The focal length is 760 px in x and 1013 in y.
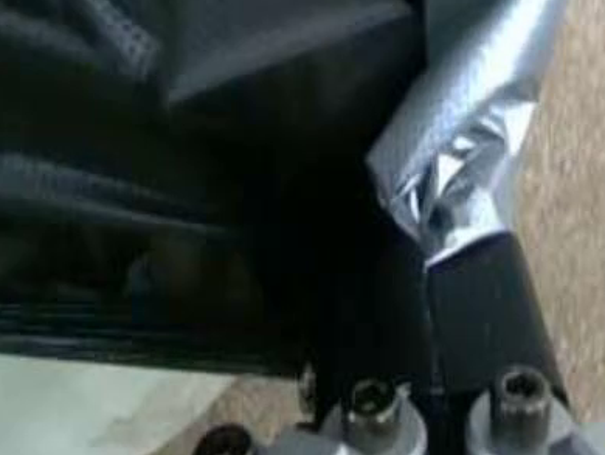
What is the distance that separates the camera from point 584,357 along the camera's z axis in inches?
11.89

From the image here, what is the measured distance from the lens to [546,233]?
317 mm

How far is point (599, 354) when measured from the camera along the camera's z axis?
302 millimetres

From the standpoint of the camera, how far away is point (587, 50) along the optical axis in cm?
34.1
